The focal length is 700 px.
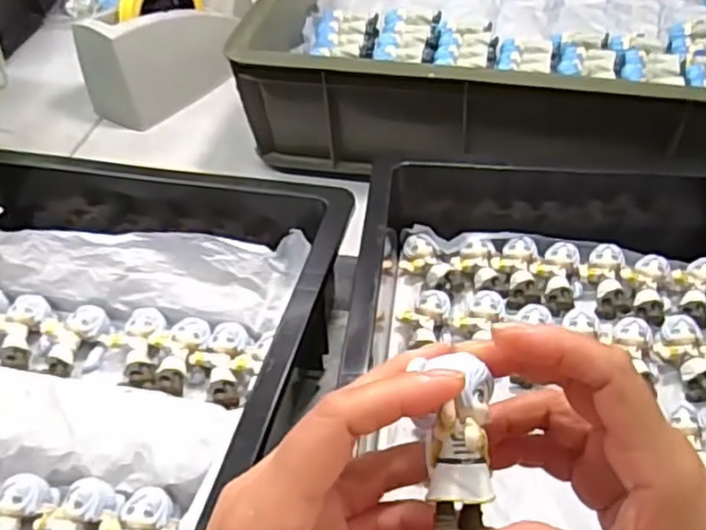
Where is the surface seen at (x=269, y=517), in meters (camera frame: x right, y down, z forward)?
(-0.022, 0.070, 0.193)

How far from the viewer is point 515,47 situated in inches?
27.04

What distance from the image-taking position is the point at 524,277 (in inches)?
20.28

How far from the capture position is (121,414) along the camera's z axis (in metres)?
0.44

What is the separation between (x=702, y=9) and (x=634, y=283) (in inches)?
16.23

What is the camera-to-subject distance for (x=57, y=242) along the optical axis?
520 millimetres

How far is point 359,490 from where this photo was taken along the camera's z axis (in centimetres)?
23.8

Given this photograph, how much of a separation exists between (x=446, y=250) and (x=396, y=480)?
1.032 ft

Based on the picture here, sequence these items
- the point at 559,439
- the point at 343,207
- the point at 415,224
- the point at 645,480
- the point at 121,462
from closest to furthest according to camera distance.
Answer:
1. the point at 645,480
2. the point at 559,439
3. the point at 121,462
4. the point at 343,207
5. the point at 415,224

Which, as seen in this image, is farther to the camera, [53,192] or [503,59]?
[503,59]

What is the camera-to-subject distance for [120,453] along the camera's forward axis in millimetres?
419

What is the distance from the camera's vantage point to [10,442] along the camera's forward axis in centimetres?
42.5

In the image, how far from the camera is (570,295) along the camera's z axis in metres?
0.50

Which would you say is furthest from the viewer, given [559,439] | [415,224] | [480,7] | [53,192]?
[480,7]

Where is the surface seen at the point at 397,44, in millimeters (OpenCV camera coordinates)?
(48, -219, 703)

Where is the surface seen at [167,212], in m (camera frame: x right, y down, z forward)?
(-0.147, -0.041, 0.587)

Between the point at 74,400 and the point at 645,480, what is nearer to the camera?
the point at 645,480

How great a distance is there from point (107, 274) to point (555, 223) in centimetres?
33.9

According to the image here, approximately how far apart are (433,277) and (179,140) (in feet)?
1.04

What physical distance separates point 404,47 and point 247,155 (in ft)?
0.62

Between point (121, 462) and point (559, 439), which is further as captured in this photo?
point (121, 462)

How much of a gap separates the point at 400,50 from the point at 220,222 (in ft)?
0.87

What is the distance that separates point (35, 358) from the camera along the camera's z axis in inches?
19.51
